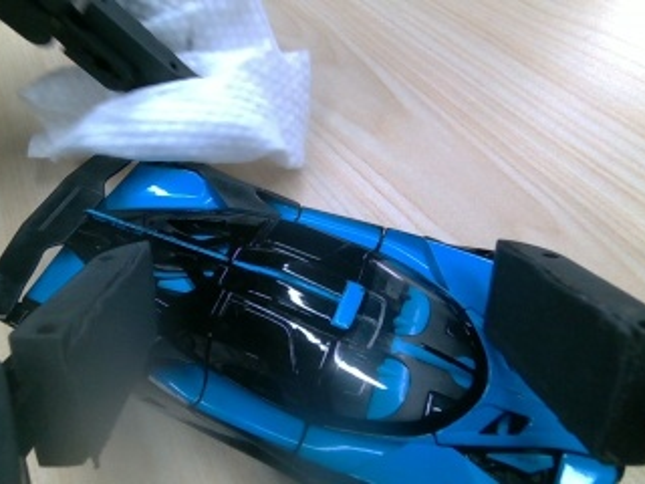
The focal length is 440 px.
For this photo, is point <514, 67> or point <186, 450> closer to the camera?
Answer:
point <186, 450>
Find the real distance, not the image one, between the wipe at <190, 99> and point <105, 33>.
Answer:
approximately 0.031 m
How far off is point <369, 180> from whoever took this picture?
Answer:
approximately 0.163 m
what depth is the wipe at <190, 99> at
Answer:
approximately 0.128 m
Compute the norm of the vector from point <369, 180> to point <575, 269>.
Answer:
approximately 0.091 m
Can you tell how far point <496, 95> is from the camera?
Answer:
approximately 0.190 m
